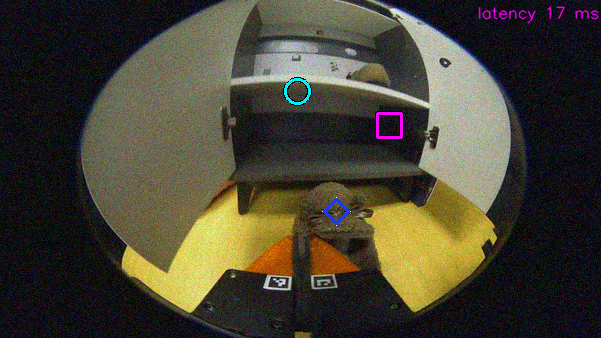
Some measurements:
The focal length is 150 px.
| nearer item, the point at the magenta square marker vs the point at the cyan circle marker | the point at the cyan circle marker |
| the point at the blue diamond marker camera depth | 153 millimetres |
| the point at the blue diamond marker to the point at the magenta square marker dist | 463 millimetres |
